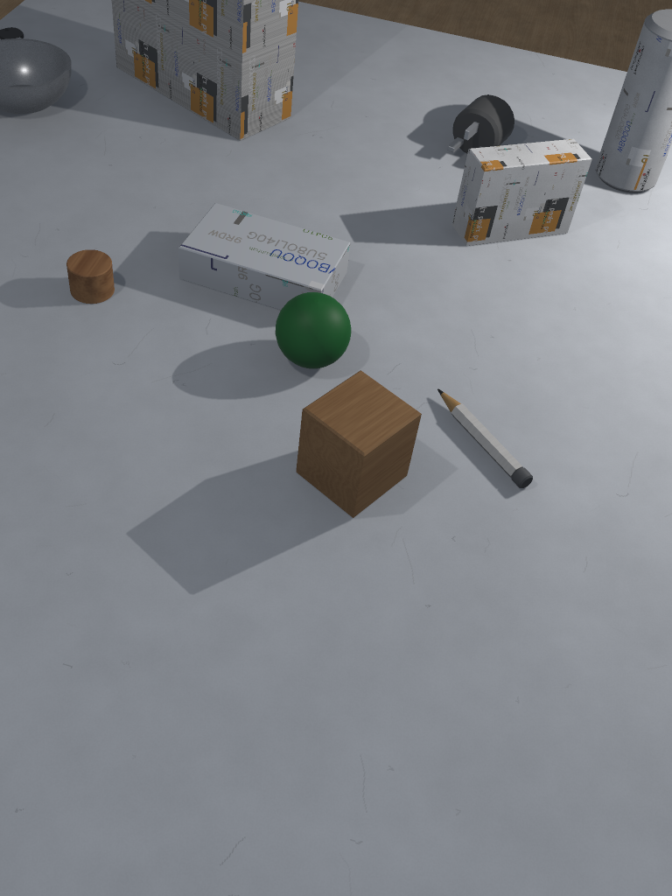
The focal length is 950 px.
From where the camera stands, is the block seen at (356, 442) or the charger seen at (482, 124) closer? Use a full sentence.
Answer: The block seen at (356, 442) and the charger seen at (482, 124) differ in depth, and the closer of them is the block.
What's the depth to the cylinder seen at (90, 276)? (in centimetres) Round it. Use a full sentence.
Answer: The distance between the lens and the cylinder seen at (90, 276) is 62 cm.
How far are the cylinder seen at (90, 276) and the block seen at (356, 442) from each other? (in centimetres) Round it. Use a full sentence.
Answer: The Euclidean distance from the cylinder seen at (90, 276) to the block seen at (356, 442) measures 24 cm.
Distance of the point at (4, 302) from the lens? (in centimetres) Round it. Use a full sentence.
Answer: The point at (4, 302) has a depth from the camera of 63 cm.
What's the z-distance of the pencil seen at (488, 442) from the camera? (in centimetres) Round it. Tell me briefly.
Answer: The depth of the pencil seen at (488, 442) is 57 cm.
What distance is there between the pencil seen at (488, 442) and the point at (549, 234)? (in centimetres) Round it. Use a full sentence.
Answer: The pencil seen at (488, 442) and the point at (549, 234) sit about 25 cm from each other.
